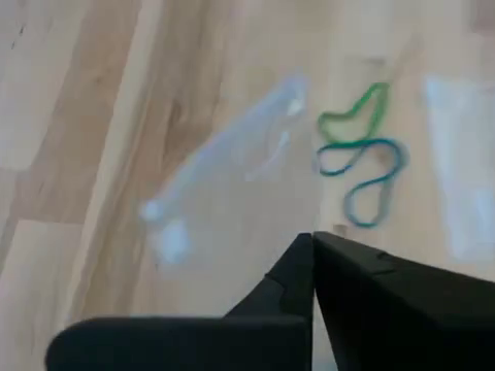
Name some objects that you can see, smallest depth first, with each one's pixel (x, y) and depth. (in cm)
clear plastic bag: [231, 211]; 24.8 cm
green rubber band: [325, 119]; 27.9 cm

